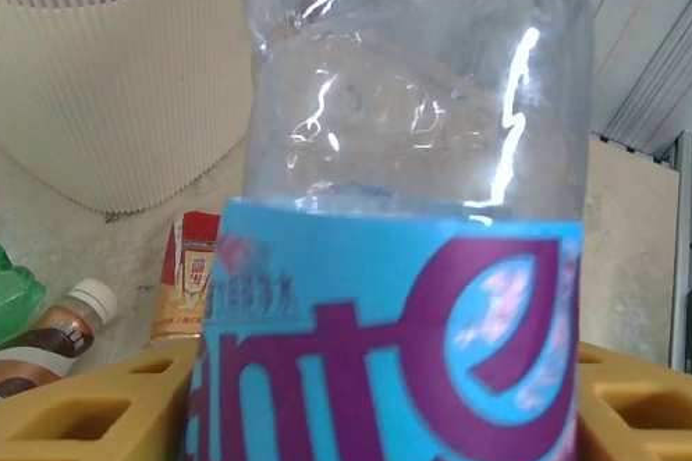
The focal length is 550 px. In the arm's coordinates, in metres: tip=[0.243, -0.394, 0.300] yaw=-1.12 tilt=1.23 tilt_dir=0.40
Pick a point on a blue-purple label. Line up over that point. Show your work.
Blue-purple label: at (390, 385)
Spot straight below the gripper: below the picture
Gap right in the picture ≈ -0.003 m
Gap up in the picture ≈ -0.020 m (as if seen from straight overhead; perspective puts the point's pixel above the landing spot)
Picture right, in the arm's axes = (cos(yaw), sin(yaw)) = (cos(-1.12), sin(-1.12)) = (0.436, -0.900)
Picture up, in the arm's axes = (-sin(yaw), cos(yaw)) = (0.900, 0.436)
Move = gap right * picture right + gap up * picture up = -0.003 * (0.436, -0.900) + (-0.020) * (0.900, 0.436) = (-0.019, -0.006) m
New position = tip + move = (0.243, -0.394) + (-0.019, -0.006) = (0.224, -0.400) m
Distance to move = sqrt((-0.019)^2 + (-0.006)^2) = 0.01992 m
Lined up before moving (within 0.02 m)? 0.01992 < 0.02, so yes
